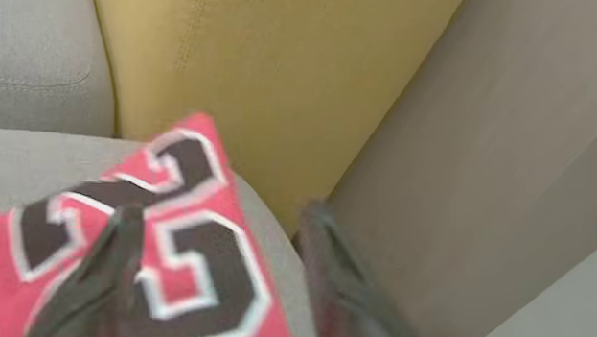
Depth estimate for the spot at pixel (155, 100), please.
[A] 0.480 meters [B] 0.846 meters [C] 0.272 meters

A

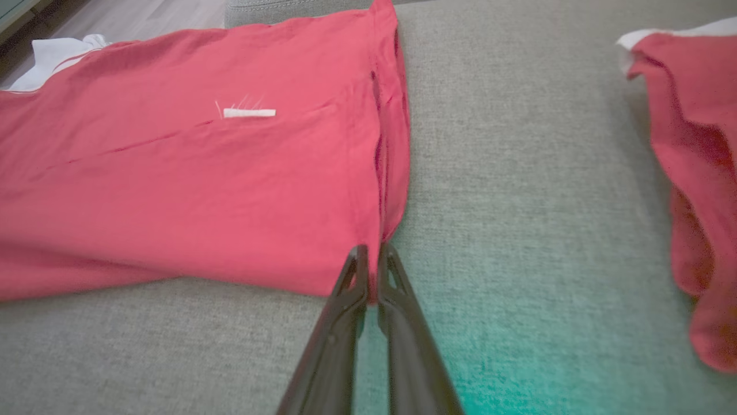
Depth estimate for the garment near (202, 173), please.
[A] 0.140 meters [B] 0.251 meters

A

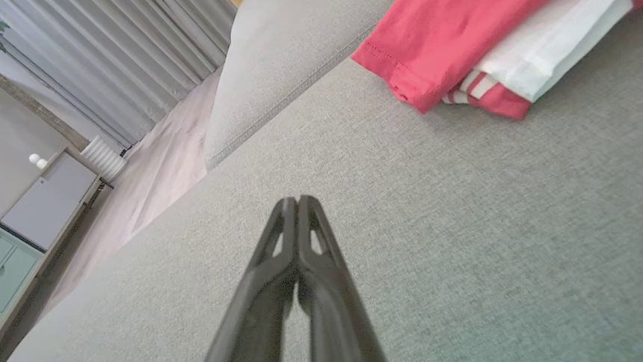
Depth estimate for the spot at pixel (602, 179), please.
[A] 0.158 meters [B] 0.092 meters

A

